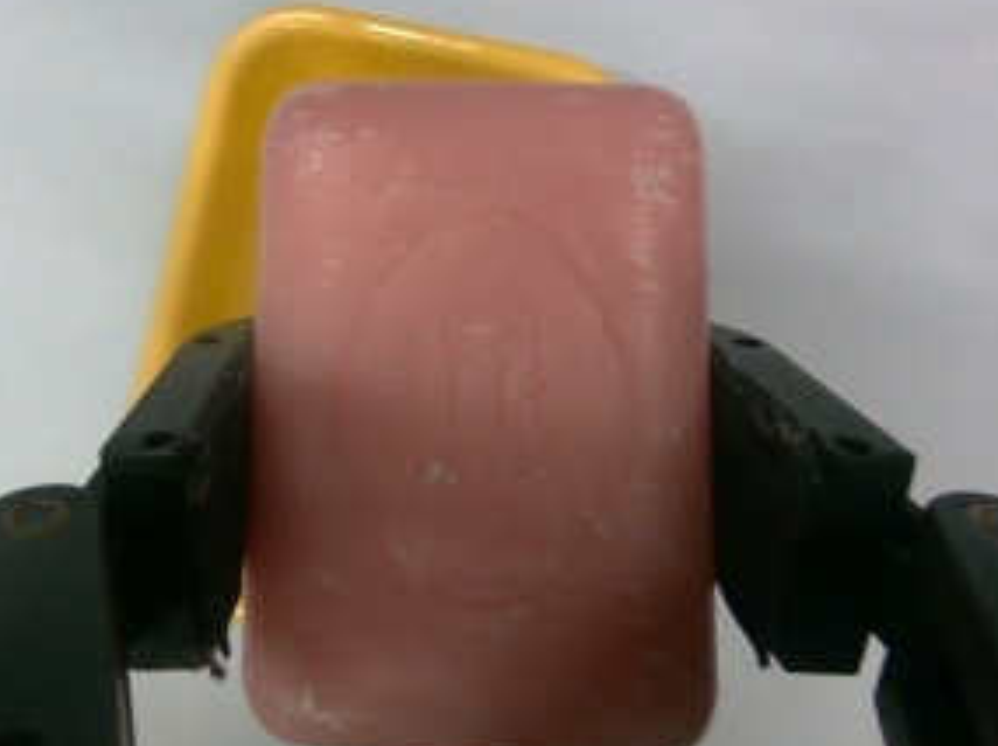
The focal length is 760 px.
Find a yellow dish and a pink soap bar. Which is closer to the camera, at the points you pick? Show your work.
Yellow dish: pixel (306, 43), depth ≈ 15.9 cm
Pink soap bar: pixel (481, 523), depth ≈ 7.1 cm
Comparison: 7.1 < 15.9
Answer: pink soap bar
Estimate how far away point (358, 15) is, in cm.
15.7
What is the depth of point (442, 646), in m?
0.070
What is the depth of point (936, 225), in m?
0.185
